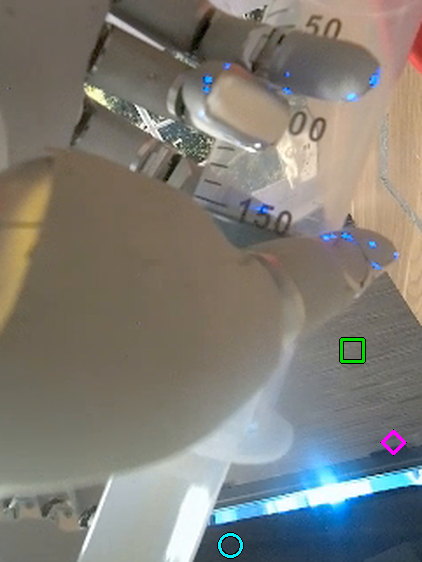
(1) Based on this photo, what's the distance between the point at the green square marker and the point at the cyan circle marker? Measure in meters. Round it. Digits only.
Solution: 0.8
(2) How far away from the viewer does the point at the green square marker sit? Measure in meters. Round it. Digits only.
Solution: 1.8
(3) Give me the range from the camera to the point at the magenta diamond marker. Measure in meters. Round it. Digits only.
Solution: 1.8
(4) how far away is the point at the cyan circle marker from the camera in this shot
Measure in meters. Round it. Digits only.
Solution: 1.6
